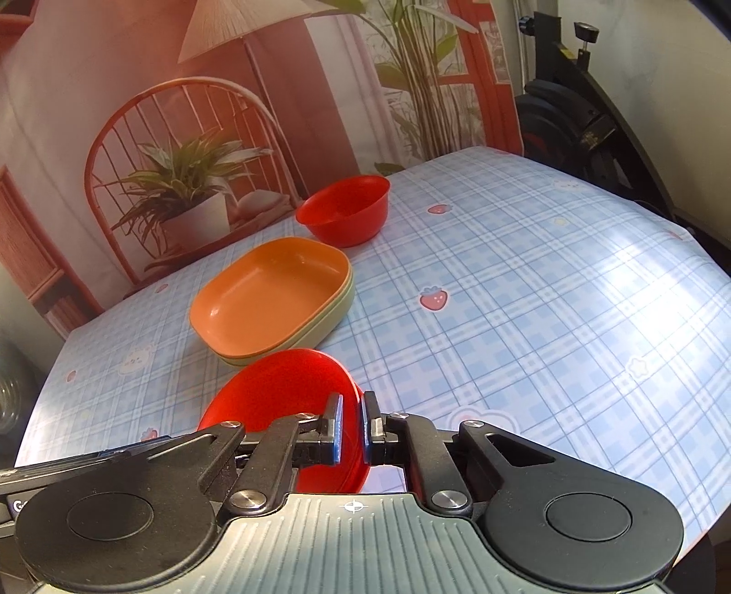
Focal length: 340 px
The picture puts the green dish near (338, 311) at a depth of 28.9 centimetres.
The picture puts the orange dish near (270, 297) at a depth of 34.5 centimetres.
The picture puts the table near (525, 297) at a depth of 26.0 centimetres.
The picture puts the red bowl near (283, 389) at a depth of 18.5 centimetres.
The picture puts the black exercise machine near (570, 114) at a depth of 53.2 centimetres.
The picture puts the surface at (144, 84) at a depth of 41.2 centimetres.
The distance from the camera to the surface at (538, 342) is 22.7 centimetres.
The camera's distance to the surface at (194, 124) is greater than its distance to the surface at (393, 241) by 11.5 centimetres.
